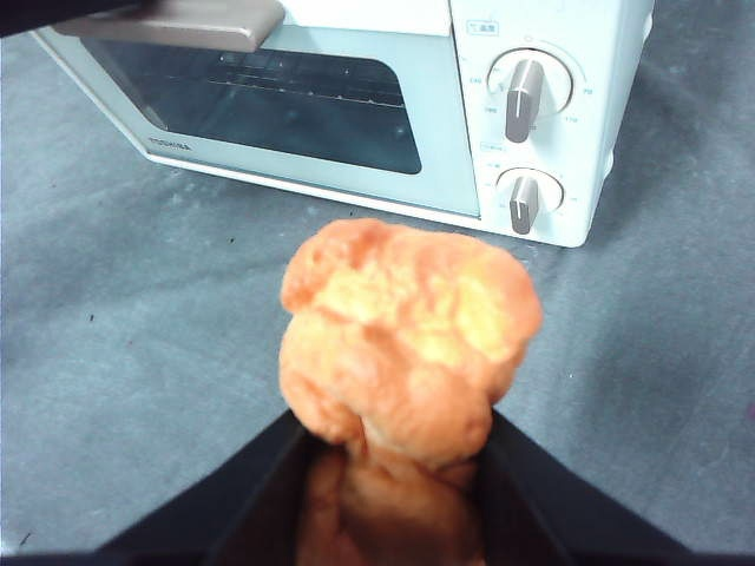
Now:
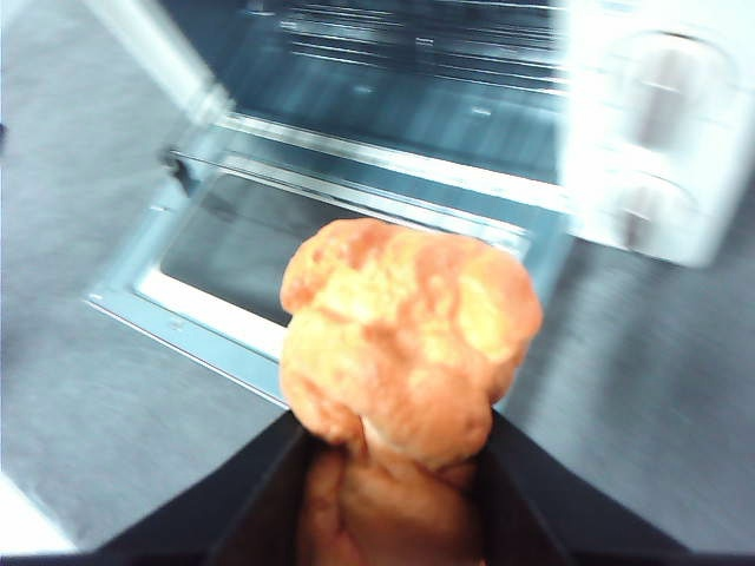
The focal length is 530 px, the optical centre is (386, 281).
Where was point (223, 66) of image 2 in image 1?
[162, 91]
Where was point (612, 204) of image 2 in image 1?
[500, 195]
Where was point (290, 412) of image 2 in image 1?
on the gripper
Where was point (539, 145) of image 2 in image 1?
hidden
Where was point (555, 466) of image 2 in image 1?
on the gripper
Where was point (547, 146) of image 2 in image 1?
hidden
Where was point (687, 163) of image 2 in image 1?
[552, 155]
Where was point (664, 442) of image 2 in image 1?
[559, 394]
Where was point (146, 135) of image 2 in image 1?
[84, 158]
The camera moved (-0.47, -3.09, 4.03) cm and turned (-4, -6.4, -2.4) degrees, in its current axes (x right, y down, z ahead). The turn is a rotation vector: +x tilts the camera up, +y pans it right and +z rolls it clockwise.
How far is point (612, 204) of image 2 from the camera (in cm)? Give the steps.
In image 1: (500, 195)
Lens distortion: small
Corrected for the turn = (500, 195) rotated by (4, 6.4, 2.4) degrees = (570, 160)
Parallax in y = 160 - 204 = -44 px
Pixels from centre = 160 - 281 = -121 px
Depth = (focal length * move down - pixels from centre * move ahead) / parallax = (530 * (-3.09) - (-121) * 4.03) / (-44) = (-1637.7 - (-487.63)) / (-44) = -1150.07 / (-44) = 26.1 cm
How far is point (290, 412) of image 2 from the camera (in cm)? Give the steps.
In image 1: it moves with the camera, so can't triangulate
Depth by eye ≈ 10.8 cm
